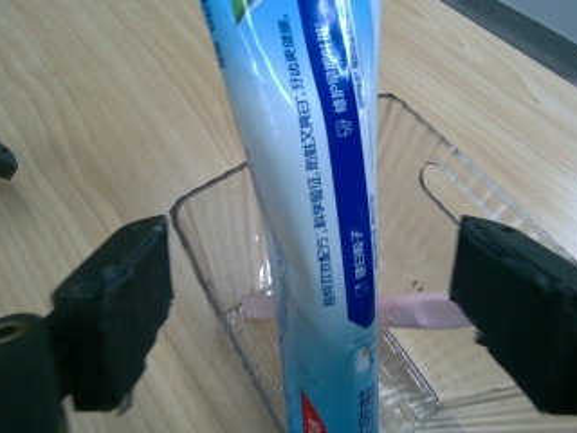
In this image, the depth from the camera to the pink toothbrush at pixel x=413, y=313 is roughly 138 mm.
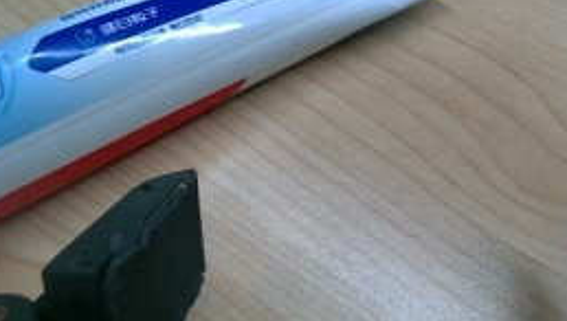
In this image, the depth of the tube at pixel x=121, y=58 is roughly 124 mm.
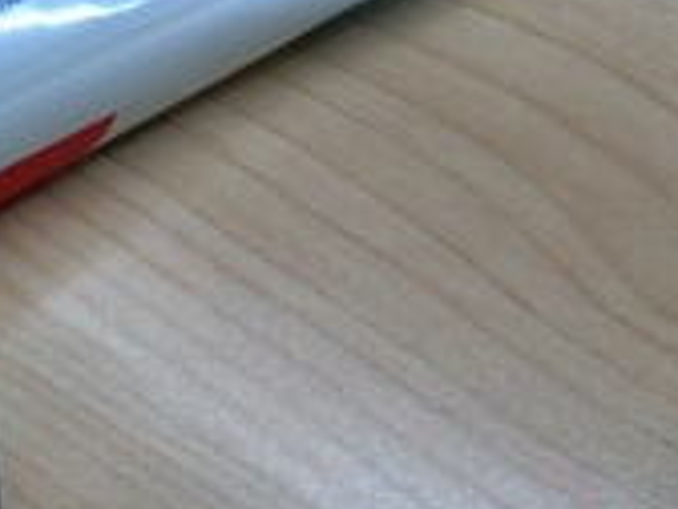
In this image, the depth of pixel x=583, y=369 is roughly 115 mm.
